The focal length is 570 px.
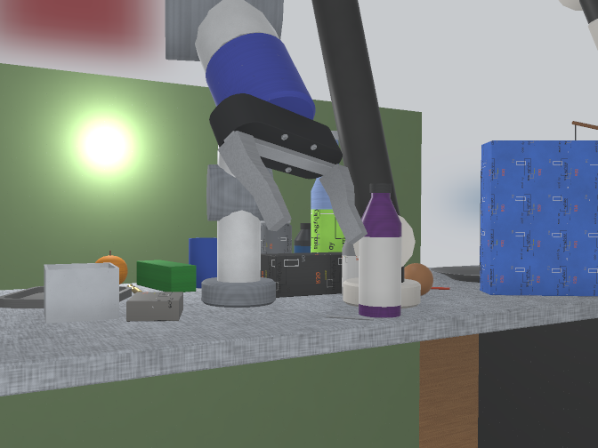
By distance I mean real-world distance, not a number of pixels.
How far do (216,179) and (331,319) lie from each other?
27.2 cm

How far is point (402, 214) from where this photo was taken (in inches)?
72.74

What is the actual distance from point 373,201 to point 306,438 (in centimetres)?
110.3

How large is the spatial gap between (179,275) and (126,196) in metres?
0.476

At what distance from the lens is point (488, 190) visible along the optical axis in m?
1.027

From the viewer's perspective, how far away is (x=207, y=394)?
1.518m

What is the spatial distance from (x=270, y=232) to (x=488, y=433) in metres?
0.939

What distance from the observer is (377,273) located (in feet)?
2.562

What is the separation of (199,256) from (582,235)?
67.9 cm

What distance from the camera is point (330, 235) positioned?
1.082m

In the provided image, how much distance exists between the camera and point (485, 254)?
104.5cm

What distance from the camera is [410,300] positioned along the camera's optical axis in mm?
864

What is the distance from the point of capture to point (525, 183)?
1013 mm

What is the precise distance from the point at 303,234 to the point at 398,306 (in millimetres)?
482

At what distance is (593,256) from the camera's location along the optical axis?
3.325 feet

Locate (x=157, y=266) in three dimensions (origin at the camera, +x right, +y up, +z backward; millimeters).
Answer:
(-259, -77, -1039)

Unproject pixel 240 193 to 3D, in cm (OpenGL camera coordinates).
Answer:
(-8.8, 4.6, -86.0)

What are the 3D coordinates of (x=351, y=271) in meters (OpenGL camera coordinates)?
(0.088, -0.081, -0.977)
